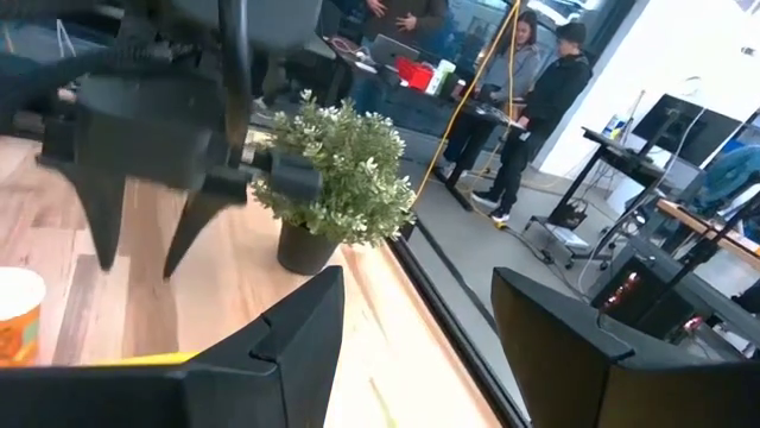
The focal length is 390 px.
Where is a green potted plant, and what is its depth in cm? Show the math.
Position in the image: (352, 143)
Opposite edges: (302, 94), (356, 242)
Size in the image = sqrt((356 - 302)^2 + (242 - 94)^2) = 158 px
Real size: about 17.6 cm
Distance = focal length * real size / size in the image = 390 * 17.6 / 158 = 43.4 cm
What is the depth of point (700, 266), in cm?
243.0
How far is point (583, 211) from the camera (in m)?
3.404
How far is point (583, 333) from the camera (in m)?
0.067
